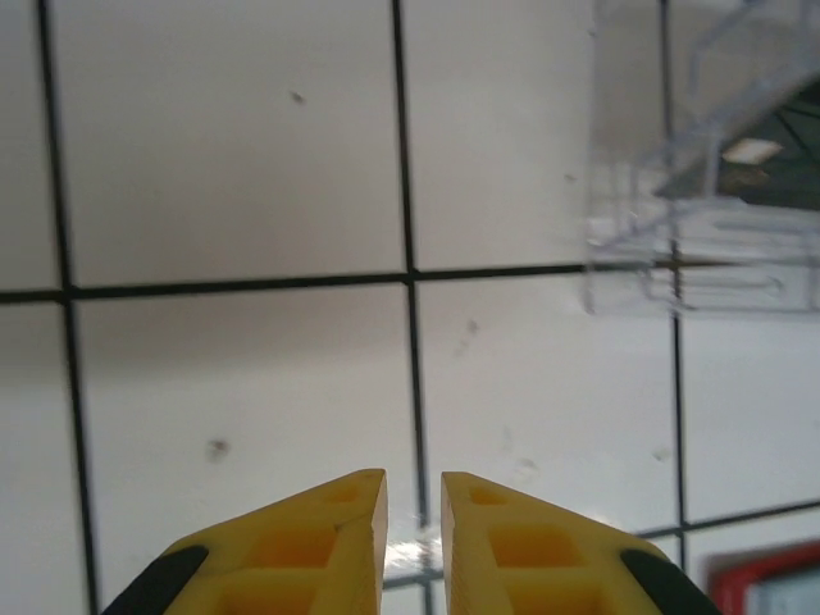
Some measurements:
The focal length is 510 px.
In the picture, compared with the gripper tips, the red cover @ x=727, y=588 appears lower.
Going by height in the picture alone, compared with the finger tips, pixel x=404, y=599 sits lower.
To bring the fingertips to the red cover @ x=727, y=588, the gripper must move 122 mm right, 110 mm down and 58 mm forward.
